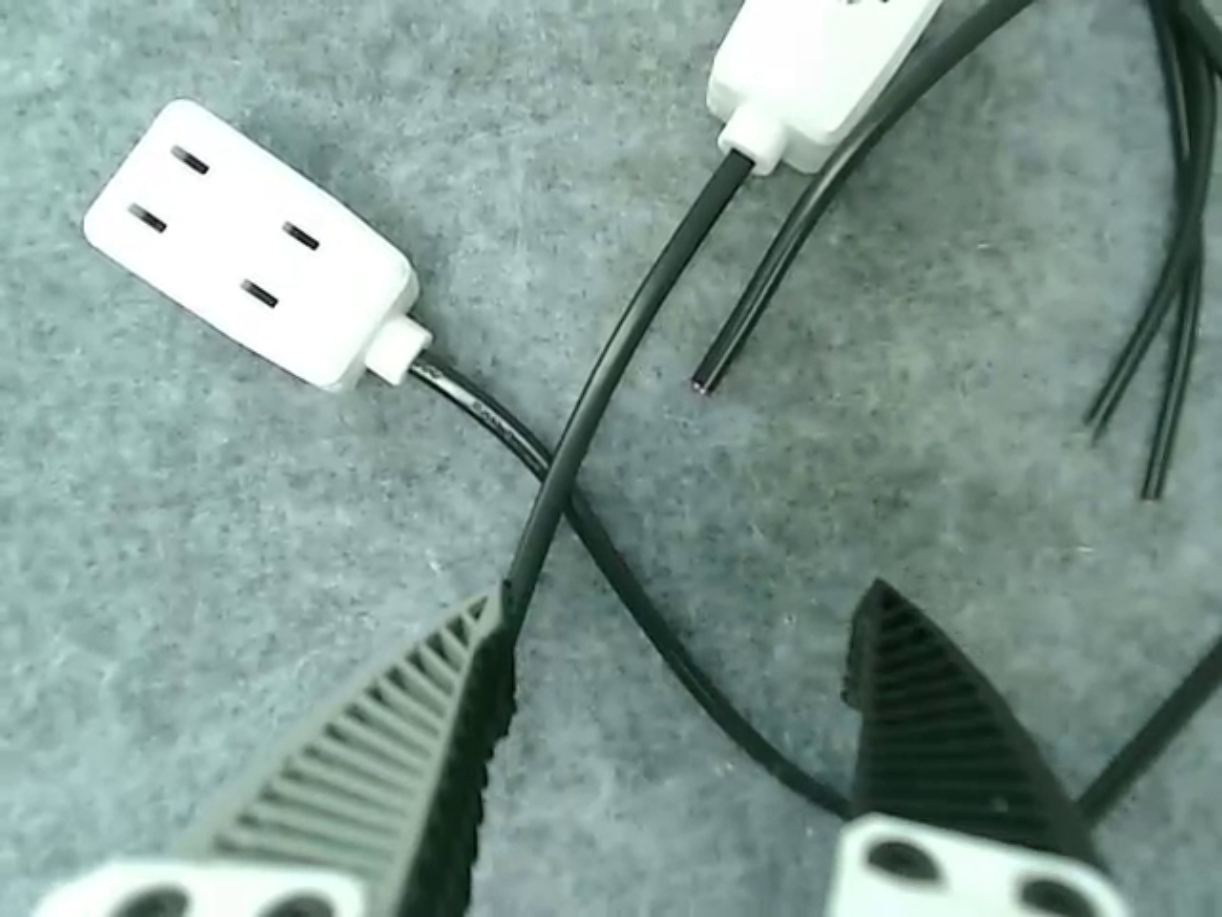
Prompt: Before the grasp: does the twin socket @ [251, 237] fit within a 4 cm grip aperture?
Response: yes

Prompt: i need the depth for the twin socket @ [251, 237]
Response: around 12.3 cm

